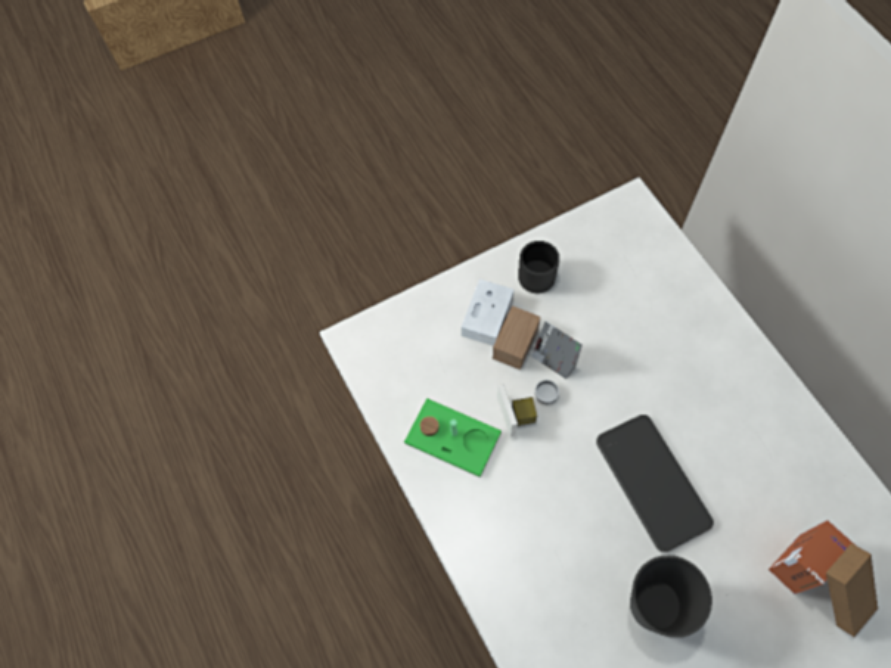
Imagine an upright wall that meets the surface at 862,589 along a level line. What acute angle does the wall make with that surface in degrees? 33
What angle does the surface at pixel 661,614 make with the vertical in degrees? 90
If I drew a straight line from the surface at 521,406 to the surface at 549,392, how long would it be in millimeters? 51
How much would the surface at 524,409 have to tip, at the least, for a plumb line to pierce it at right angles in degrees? 2
